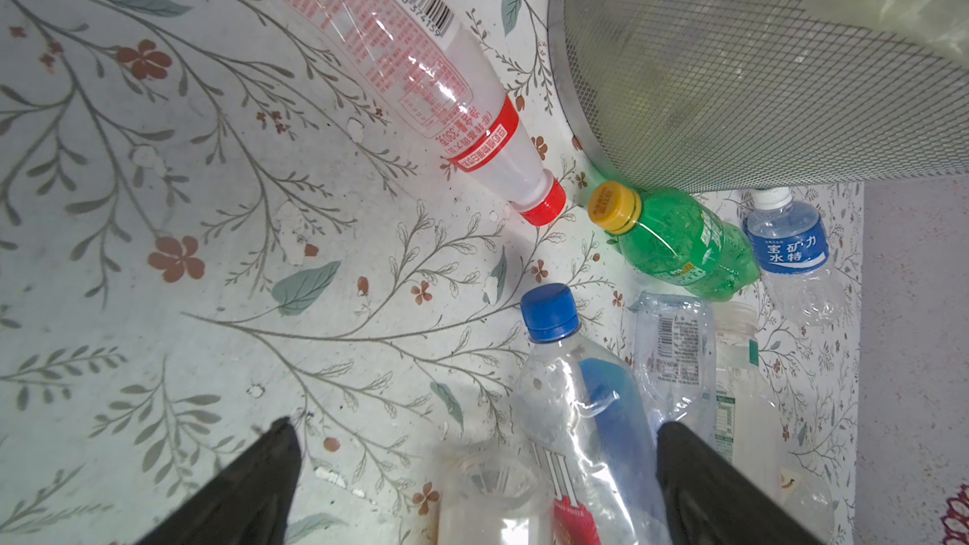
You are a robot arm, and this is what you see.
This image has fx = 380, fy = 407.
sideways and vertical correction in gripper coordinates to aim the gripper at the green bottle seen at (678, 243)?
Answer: right: 129 mm, then down: 37 mm
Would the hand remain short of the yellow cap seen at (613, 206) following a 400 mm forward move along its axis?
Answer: no
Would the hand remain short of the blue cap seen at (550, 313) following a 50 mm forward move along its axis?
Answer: yes
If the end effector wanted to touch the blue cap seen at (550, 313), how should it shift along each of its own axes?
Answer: right: 33 mm, then down: 43 mm, then forward: 100 mm
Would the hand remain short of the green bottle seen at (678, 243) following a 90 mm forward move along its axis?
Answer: yes
